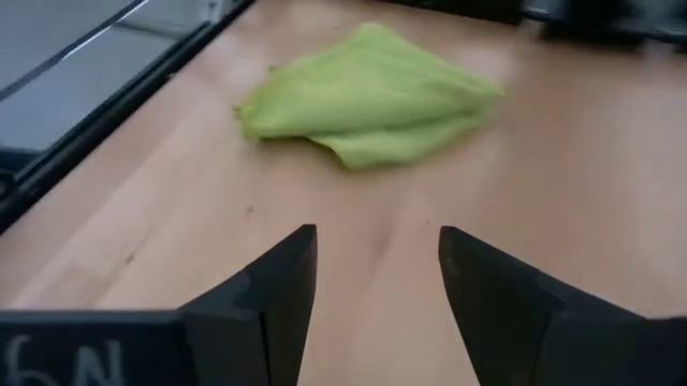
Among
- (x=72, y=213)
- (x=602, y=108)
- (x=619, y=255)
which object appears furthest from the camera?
(x=602, y=108)

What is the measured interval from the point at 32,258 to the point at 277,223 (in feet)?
0.495

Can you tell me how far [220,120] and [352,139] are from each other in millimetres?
115

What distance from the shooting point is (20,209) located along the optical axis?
23.7 cm

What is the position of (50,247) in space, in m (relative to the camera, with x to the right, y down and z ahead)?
(-0.184, 0.036, 0.217)

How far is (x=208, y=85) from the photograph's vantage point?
0.310 meters

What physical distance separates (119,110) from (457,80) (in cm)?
27.7

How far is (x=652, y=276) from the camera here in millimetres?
195

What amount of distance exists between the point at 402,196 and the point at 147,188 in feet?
0.579

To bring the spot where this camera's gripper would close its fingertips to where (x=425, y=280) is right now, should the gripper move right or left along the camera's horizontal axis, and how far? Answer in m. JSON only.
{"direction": "right", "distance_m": 0.036}

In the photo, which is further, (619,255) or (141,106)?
(141,106)

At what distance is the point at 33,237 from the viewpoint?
0.221 metres

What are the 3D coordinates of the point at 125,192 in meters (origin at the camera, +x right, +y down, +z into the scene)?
(-0.152, 0.001, 0.241)

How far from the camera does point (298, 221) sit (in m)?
0.223

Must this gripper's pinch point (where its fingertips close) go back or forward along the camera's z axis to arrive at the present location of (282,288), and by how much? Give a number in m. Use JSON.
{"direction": "back", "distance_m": 0.038}

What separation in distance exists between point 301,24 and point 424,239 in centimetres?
27.3

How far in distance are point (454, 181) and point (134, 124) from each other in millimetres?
255

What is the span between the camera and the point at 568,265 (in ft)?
0.655

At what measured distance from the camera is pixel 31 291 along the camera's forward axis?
200 mm

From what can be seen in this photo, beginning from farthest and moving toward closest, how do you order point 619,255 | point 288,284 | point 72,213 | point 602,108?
1. point 602,108
2. point 72,213
3. point 619,255
4. point 288,284

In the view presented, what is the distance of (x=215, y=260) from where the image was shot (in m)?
0.208

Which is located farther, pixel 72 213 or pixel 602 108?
pixel 602 108

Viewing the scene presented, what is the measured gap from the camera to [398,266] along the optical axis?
0.202 m

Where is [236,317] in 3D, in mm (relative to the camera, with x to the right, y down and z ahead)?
(-17, 21, 56)

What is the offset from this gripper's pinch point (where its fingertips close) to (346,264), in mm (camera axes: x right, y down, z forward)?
(-9, 25, 95)

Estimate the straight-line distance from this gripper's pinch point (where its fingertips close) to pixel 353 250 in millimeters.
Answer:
102

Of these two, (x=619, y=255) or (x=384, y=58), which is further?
(x=384, y=58)
